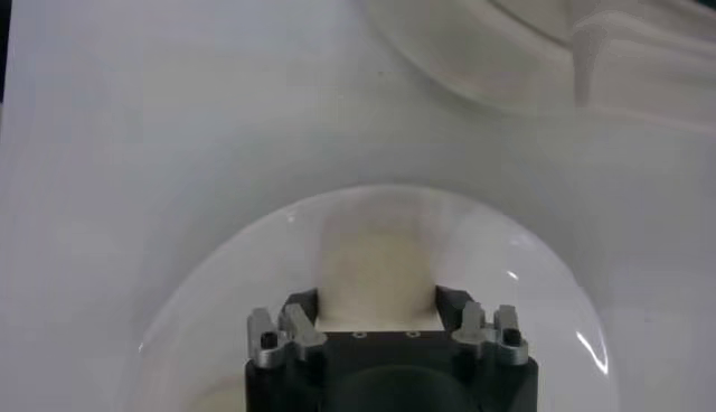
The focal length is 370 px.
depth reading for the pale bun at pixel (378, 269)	23 centimeters
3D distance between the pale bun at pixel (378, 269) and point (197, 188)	12 centimeters
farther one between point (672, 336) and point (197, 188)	point (672, 336)
